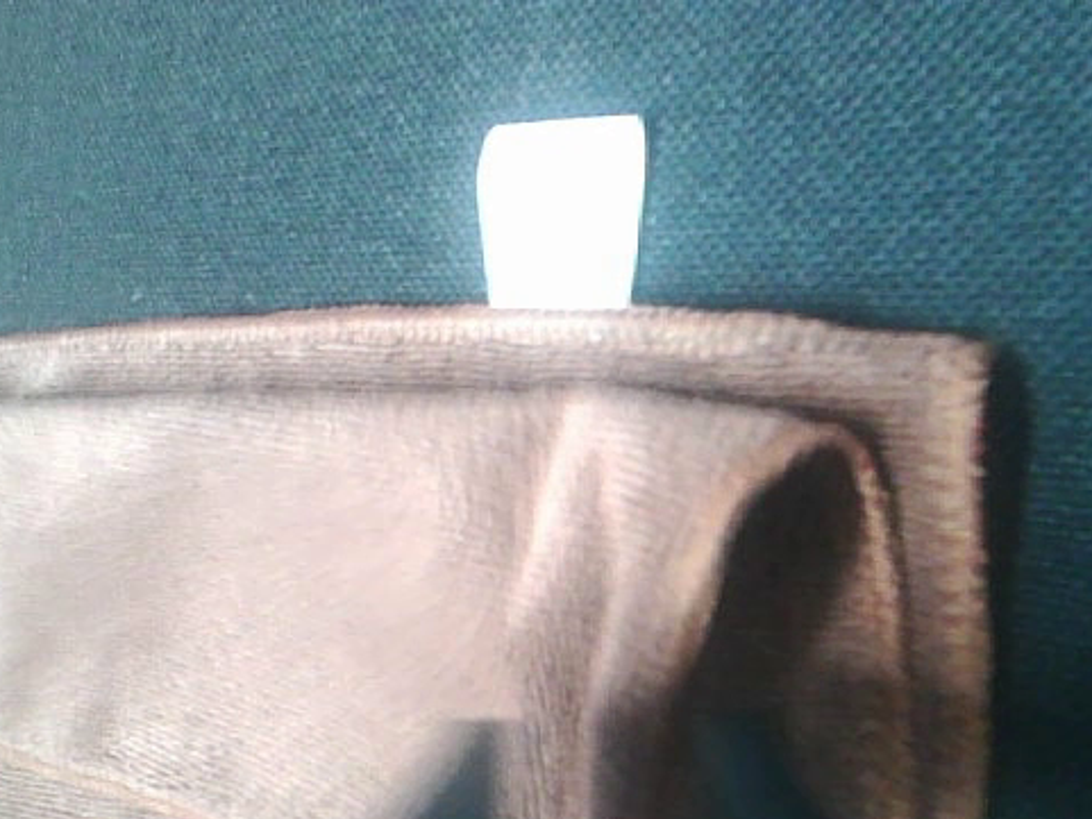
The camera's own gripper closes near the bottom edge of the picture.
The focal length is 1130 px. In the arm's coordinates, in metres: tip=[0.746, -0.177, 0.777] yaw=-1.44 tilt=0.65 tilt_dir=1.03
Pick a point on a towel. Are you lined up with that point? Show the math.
Towel: at (221, 577)
Spot straight below the gripper: (715, 753)
Gap right in the picture: about -0.073 m
Gap up in the picture: about 0.022 m
Picture right, in the arm's axes = (cos(yaw), sin(yaw)) = (cos(-1.44), sin(-1.44)) = (0.130, -0.991)
Picture up, in the arm's axes = (-sin(yaw), cos(yaw)) = (0.991, 0.130)
Move = gap right * picture right + gap up * picture up = -0.073 * (0.130, -0.991) + 0.022 * (0.991, 0.130) = (0.012, 0.075) m
Goal = tip + move = (0.746, -0.177) + (0.012, 0.075) = (0.758, -0.102) m
Distance to move = sqrt(0.012^2 + 0.075^2) = 0.076 m
Lined up (within 0.02 m)? 0.076 >= 0.02, so no
